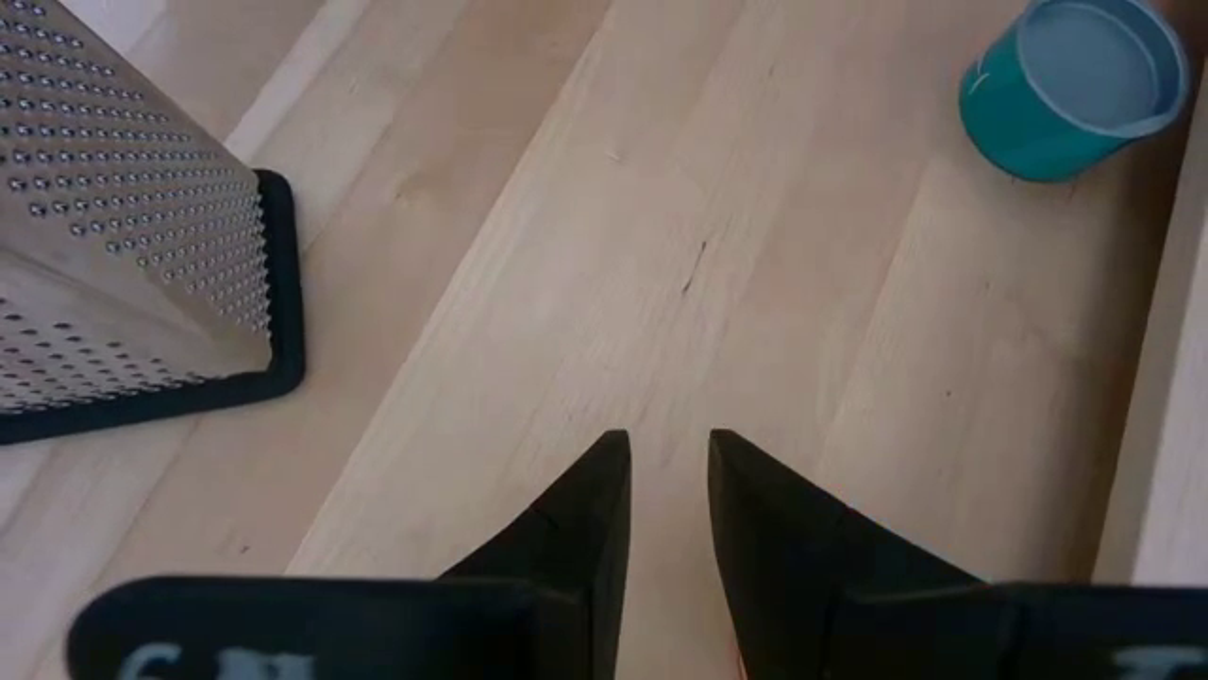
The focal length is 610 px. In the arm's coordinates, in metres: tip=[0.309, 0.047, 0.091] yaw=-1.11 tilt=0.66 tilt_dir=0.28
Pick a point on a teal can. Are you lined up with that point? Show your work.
Teal can: pixel (1074, 85)
Where the gripper would land if lowered vertically: (601, 489)
Error right in the image: about 0.167 m
Error up in the image: about 0.141 m
Image right, in the arm's axes = (cos(yaw), sin(yaw)) = (cos(-1.11), sin(-1.11)) = (0.445, -0.896)
Image up, in the arm's axes = (-sin(yaw), cos(yaw)) = (0.896, 0.445)
Move = error right * image right + error up * image up = 0.167 * (0.445, -0.896) + 0.141 * (0.896, 0.445) = (0.201, -0.087) m
Goal = tip + move = (0.309, 0.047) + (0.201, -0.087) = (0.510, -0.040) m
Distance to move = sqrt(0.201^2 + (-0.087)^2) = 0.219 m
Lined up (within 0.02 m)? 0.219 >= 0.02, so no
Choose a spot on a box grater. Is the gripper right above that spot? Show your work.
Box grater: pixel (119, 248)
Where the gripper would land if lowered vertically: (601, 489)
Error right in the image: about -0.112 m
Error up in the image: about 0.042 m
Image right, in the arm's axes = (cos(yaw), sin(yaw)) = (cos(-1.11), sin(-1.11)) = (0.445, -0.896)
Image up, in the arm's axes = (-sin(yaw), cos(yaw)) = (0.896, 0.445)
Move = error right * image right + error up * image up = -0.112 * (0.445, -0.896) + 0.042 * (0.896, 0.445) = (-0.012, 0.119) m
Goal = tip + move = (0.309, 0.047) + (-0.012, 0.119) = (0.297, 0.166) m
Distance to move = sqrt((-0.012)^2 + 0.119^2) = 0.120 m
Lined up (within 0.02 m)? 0.120 >= 0.02, so no
